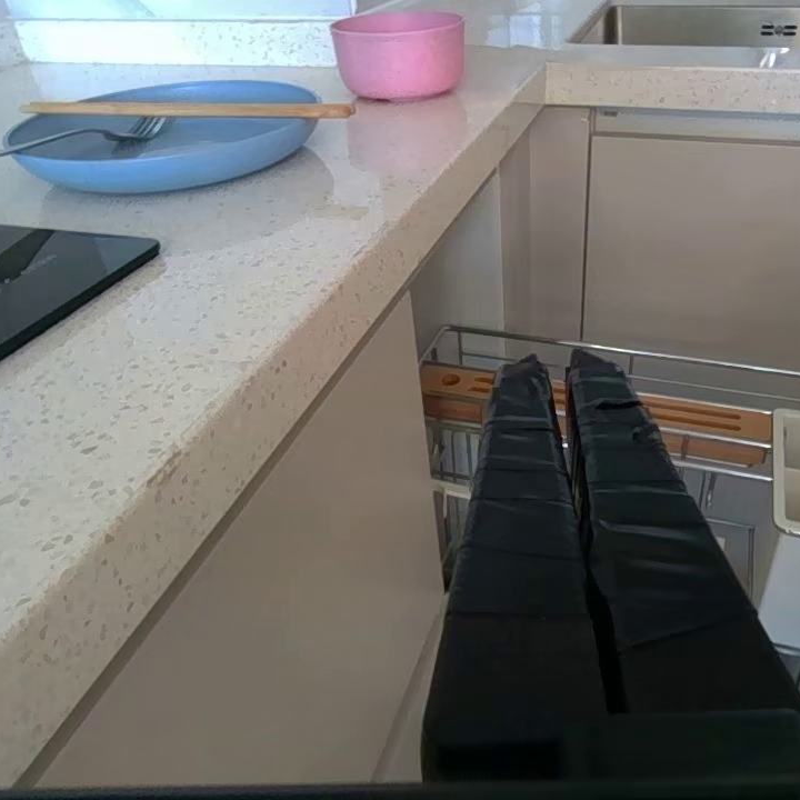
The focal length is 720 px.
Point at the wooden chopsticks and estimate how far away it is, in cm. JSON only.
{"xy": [187, 110], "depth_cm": 48.0}
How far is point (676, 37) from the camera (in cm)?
110.2
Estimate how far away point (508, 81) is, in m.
0.650
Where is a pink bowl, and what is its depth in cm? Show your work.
Pixel: (398, 52)
Opposite edges: (336, 57), (465, 57)
Apparent span = 465 - 336 = 129 px
True span ≈ 10.8 cm
Depth = focal length · true span / apparent span = 720 · 10.8 / 129 = 60.3 cm
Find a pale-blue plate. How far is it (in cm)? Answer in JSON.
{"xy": [170, 161], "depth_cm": 42.2}
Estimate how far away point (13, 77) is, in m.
0.756
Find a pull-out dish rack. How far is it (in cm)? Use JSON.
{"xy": [705, 413], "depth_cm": 69.7}
